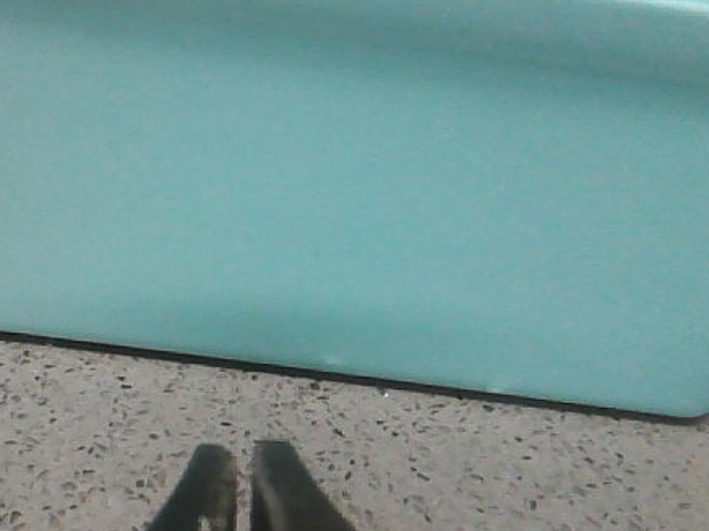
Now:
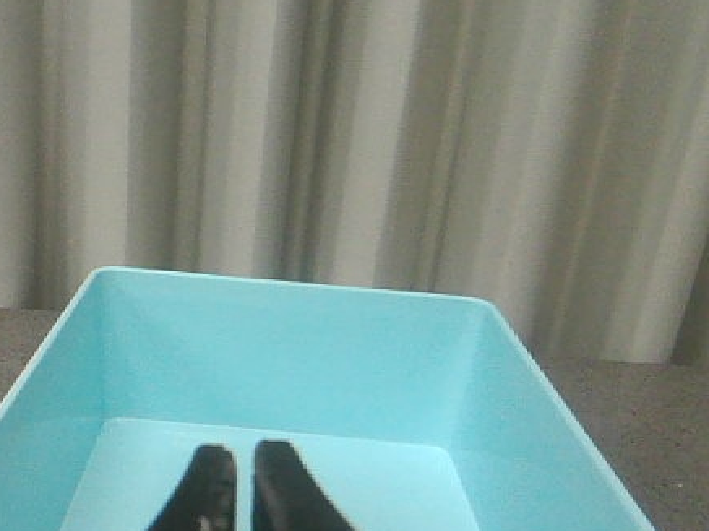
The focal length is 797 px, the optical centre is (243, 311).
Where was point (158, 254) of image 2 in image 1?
out of view
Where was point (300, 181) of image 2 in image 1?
out of view
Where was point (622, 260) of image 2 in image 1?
out of view
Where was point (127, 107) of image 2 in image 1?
out of view
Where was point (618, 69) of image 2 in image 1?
out of view
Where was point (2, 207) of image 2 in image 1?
out of view
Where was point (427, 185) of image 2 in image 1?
out of view
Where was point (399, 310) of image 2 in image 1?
out of view
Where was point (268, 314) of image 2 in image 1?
out of view
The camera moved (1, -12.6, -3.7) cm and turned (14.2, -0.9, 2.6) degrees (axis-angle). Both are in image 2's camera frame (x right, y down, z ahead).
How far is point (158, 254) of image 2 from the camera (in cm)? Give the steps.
Same point in image 1: out of view, so can't triangulate
Depth by eye: about 70.3 cm
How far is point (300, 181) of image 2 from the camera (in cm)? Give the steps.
Same point in image 1: out of view, so can't triangulate
Depth by eye: about 68.2 cm
